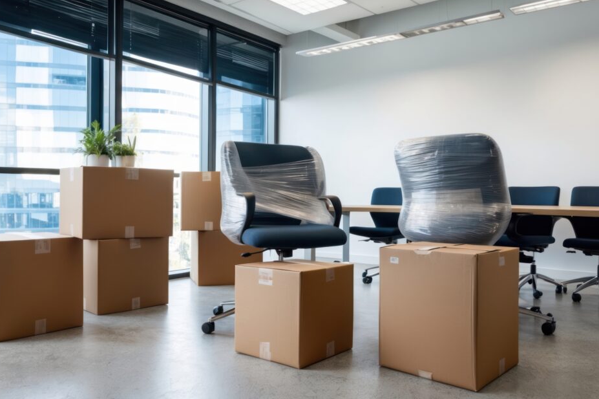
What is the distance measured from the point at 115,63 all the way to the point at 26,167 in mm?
1185

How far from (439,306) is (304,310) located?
21.1 inches

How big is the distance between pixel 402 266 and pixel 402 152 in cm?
80

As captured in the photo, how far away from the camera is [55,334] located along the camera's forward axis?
2572 mm

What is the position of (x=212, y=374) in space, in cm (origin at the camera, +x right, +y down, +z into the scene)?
(-35, 69, 198)

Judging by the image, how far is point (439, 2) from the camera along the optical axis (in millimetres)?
5041

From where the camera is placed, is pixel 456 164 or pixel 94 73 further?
pixel 94 73

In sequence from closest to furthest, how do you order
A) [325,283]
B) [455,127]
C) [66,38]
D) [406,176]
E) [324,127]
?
[325,283] → [406,176] → [66,38] → [455,127] → [324,127]

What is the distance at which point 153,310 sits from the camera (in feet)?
10.3

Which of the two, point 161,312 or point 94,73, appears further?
point 94,73

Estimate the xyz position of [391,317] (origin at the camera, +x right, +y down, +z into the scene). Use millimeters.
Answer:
(368, 474, 1990)

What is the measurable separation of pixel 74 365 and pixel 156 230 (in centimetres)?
123

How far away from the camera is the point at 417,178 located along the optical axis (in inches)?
99.8

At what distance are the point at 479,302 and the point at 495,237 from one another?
2.49ft

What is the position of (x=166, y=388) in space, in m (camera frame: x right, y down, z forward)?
(-0.49, 0.69, 1.83)

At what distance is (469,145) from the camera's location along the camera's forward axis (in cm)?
234

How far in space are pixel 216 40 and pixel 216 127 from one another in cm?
94

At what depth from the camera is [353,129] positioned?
571cm

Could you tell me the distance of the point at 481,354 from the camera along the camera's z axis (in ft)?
5.89

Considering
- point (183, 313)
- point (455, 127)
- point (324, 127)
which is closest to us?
point (183, 313)

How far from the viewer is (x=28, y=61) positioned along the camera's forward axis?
152 inches

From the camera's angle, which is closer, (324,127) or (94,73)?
(94,73)

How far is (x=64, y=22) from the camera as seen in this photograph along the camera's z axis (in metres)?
4.07
